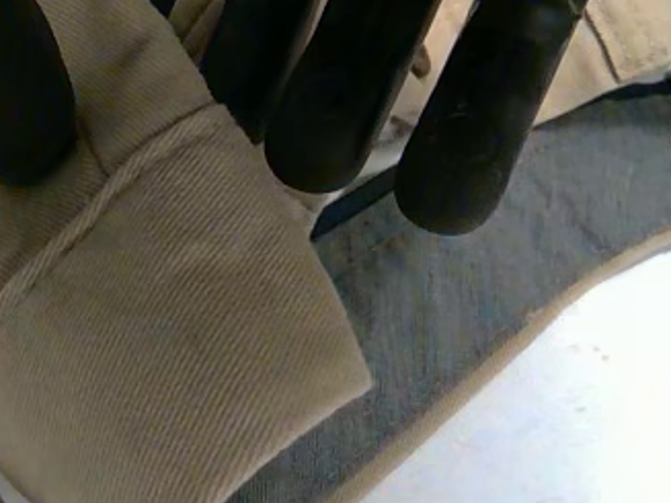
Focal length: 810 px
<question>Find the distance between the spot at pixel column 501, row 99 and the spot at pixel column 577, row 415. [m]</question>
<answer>They're about 0.090 m apart.</answer>
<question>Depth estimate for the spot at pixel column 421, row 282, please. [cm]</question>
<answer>I'd say 18.2 cm.</answer>
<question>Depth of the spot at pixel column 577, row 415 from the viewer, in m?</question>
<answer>It's 0.184 m away.</answer>
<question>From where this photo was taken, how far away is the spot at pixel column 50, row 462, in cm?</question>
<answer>Looks like 10.1 cm.</answer>
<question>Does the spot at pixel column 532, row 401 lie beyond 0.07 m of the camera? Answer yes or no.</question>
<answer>Yes.</answer>
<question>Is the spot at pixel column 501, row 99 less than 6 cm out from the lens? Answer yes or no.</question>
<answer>No.</answer>
